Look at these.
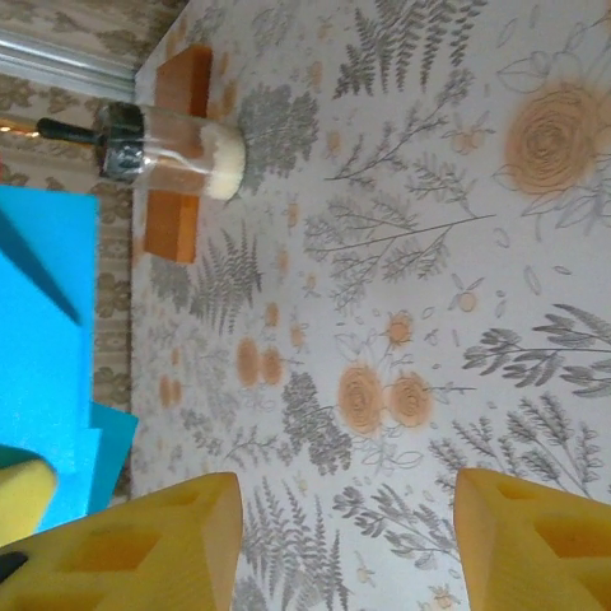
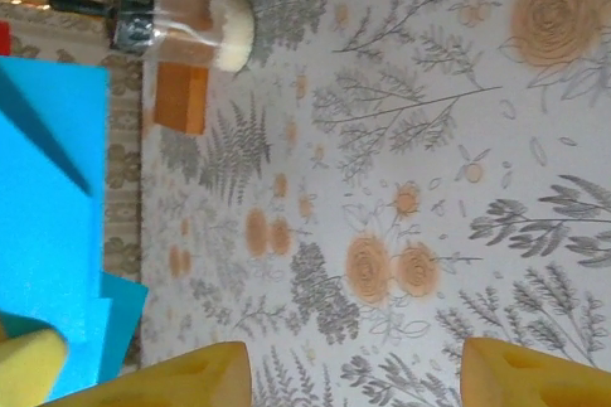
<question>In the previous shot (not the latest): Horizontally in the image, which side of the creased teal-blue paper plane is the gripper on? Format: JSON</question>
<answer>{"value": "right"}</answer>
